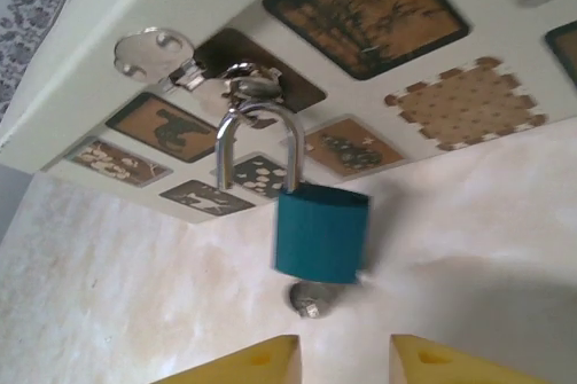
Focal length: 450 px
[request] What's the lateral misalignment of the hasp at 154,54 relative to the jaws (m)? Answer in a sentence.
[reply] To line the gripper up with the hasp at 154,54, it needs to move 0.040 m left.
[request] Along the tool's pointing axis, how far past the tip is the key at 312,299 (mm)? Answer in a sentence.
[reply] The forward distance from the fingertips along the tool axis to the key at 312,299 is 38 mm.
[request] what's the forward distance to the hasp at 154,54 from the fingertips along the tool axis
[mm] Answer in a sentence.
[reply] The axial distance from the jaws to the hasp at 154,54 is 28 mm.
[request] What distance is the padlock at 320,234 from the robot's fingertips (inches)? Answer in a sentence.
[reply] Right now, the padlock at 320,234 is 1.3 in from the gripper tips.
